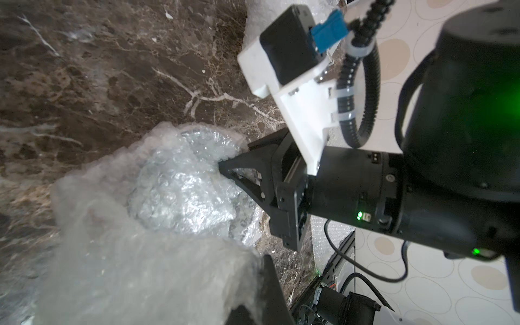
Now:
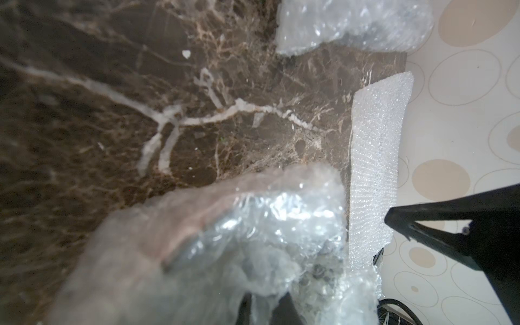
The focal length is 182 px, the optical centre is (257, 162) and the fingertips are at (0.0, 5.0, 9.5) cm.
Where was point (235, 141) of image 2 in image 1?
[223, 112]
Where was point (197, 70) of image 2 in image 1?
[207, 78]
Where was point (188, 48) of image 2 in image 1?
[204, 69]
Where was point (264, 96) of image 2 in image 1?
[238, 94]
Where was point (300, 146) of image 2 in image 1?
[261, 126]
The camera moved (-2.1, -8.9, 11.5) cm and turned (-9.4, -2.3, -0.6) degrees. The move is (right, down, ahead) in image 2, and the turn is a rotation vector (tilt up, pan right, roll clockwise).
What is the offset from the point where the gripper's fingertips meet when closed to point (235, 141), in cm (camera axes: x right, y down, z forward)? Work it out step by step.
Same point in image 1: (223, 112)
Lens distortion: small, but non-square pixels can throw off triangulation
Depth by eye: about 11.6 cm
Right of the camera = (x - centre x) * depth / focal length = (235 - 257) * 11.6 / 182 = -1.4 cm
Down from the camera = (y - centre y) * depth / focal length = (141 - 162) * 11.6 / 182 = -1.3 cm
From the fingertips = (right, down, depth) - fingertips = (-1.4, -1.3, 11.6) - (0.0, 5.0, 9.5) = (-1.4, -6.3, 2.1) cm
Between the fingers? no
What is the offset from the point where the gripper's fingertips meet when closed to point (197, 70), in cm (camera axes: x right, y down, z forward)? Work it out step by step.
Same point in image 1: (207, 78)
Lens distortion: small, but non-square pixels can throw off triangulation
Depth by eye: about 9.2 cm
Right of the camera: about -3.0 cm
Down from the camera: about -4.4 cm
From the fingertips = (right, down, depth) - fingertips = (-3.0, -4.4, 9.2) - (0.0, 5.0, 9.5) = (-3.0, -9.4, -0.3) cm
Between the fingers? no
